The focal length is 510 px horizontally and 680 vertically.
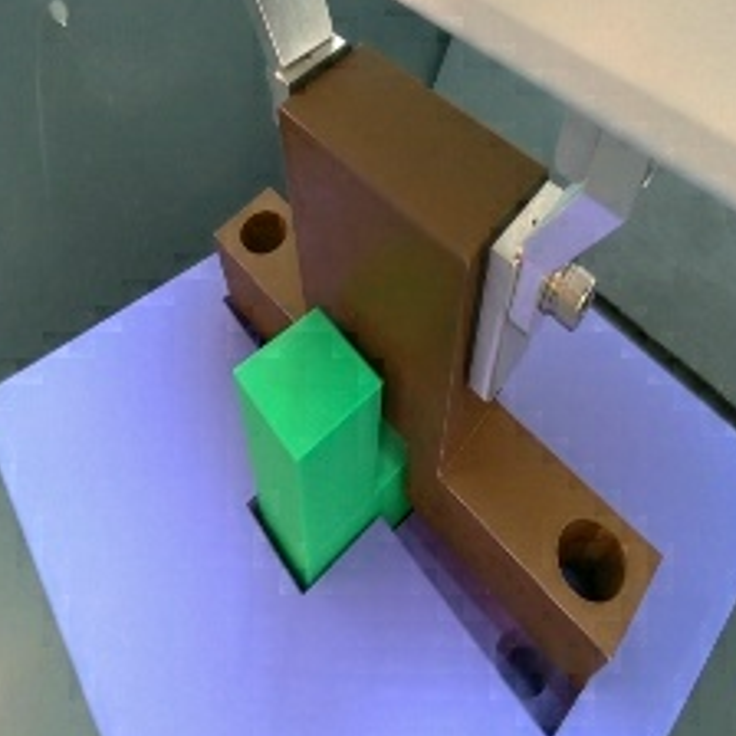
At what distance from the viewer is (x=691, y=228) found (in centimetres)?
29.2

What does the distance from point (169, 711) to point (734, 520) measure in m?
0.201

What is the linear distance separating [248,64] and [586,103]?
0.280m

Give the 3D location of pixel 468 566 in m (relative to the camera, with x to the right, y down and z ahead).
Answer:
(0.036, 0.053, 0.181)

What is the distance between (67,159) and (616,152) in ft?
0.882

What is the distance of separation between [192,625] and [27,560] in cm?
11.3

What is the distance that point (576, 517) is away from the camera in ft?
0.507

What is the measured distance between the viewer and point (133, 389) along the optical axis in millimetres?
207

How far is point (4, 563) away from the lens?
0.729 feet

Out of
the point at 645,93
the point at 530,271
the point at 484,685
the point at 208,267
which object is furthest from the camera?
the point at 208,267

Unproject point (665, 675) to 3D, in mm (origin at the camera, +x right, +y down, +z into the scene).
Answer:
(94, 73, 157)

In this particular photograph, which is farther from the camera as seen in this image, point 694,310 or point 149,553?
point 694,310

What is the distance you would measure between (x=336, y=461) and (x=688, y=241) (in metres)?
0.254

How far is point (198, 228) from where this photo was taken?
0.319 m

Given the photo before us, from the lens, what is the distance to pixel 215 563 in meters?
0.171

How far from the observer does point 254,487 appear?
0.187 meters

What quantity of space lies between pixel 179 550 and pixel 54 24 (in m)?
0.202

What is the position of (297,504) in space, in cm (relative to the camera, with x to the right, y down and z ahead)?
(-2.0, 2.9, 14.6)

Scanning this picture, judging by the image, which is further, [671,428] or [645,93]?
[671,428]

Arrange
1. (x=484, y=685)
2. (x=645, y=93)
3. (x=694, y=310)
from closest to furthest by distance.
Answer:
(x=645, y=93) → (x=484, y=685) → (x=694, y=310)

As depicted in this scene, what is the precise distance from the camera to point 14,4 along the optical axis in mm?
234

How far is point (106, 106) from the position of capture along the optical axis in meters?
0.269

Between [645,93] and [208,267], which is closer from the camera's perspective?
[645,93]
